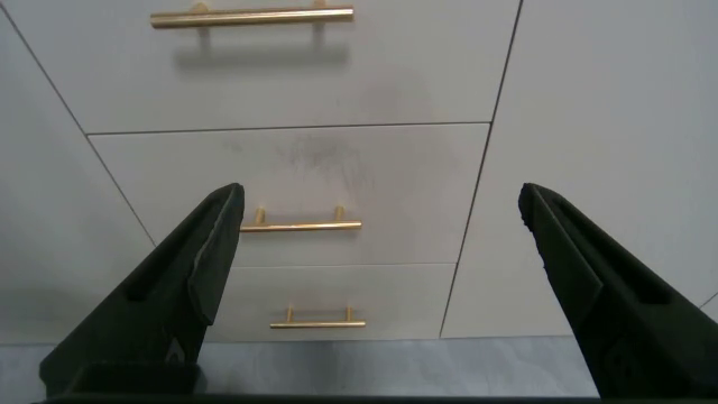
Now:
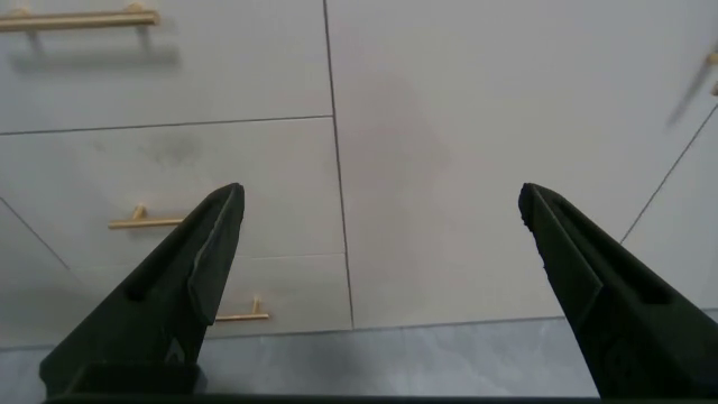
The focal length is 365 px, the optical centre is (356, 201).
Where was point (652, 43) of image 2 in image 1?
out of view
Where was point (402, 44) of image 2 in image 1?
[592, 47]
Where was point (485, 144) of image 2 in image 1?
[639, 153]
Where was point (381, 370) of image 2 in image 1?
[461, 381]
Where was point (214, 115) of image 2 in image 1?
[367, 117]
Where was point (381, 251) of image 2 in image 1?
[491, 262]
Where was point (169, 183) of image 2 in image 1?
[297, 187]
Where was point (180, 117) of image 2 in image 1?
[330, 119]
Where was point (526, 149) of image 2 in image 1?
[681, 160]
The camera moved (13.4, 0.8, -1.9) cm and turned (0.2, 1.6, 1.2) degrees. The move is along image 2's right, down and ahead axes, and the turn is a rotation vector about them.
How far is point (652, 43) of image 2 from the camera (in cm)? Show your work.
In image 1: out of view, so can't triangulate
Estimated depth ≈ 30.7 cm
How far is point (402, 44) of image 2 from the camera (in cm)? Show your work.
In image 1: (592, 47)
Lens distortion: small
With the camera's turn undone = (592, 47) rotated by (-0.2, -1.6, -1.2) degrees = (574, 46)
Parallax in x = 574 - 402 = 172 px
Pixels from centre = 574 - 356 = 218 px
Depth = (focal length * move right - pixels from centre * move ahead) / parallax = (365 * 13.4 - 218 * (-1.9)) / 172 = (4891 - (-414.2)) / 172 = 5305.2 / 172 = 30.8 cm
